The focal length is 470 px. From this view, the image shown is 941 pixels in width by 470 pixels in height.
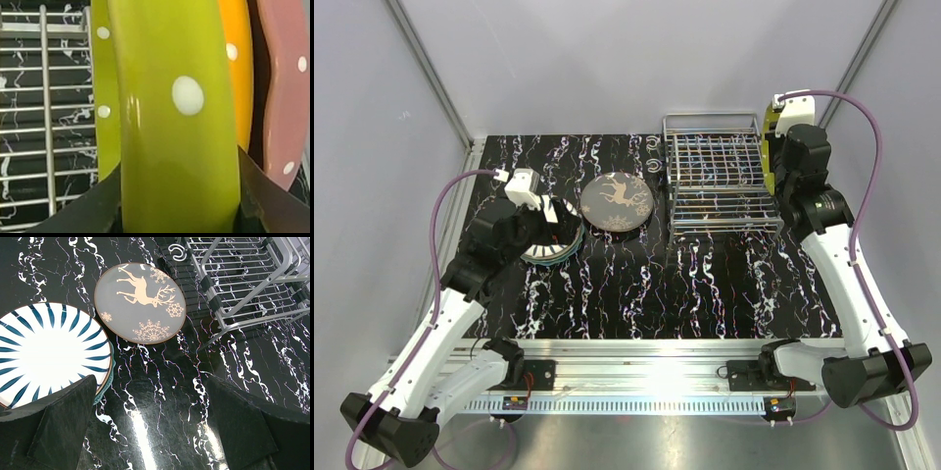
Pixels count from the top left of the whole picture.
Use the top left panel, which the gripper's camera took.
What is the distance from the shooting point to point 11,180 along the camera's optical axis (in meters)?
0.498

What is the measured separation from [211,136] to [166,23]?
0.077ft

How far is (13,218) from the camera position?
0.484 m

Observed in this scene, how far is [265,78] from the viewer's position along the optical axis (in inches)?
7.52

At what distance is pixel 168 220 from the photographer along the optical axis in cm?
8.8

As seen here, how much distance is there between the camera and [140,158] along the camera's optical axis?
0.088m

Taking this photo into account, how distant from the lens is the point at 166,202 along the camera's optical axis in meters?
0.088

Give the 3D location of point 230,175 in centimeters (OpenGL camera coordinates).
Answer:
(1.5, -1.2, -9.3)

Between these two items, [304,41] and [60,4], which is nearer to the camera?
[304,41]

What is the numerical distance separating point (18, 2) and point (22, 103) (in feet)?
0.451

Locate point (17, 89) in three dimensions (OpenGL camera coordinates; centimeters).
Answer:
(-15.4, 3.1, -53.9)

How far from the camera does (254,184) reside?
10.2cm

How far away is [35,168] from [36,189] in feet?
0.072

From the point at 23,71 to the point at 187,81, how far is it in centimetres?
48.8

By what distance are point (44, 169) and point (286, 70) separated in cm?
37.1

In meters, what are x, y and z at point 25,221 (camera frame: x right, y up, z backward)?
(-0.128, -0.104, -0.485)

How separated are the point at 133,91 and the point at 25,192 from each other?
435 millimetres

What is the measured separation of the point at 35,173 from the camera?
50.6cm

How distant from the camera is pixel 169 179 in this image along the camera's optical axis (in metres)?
0.088
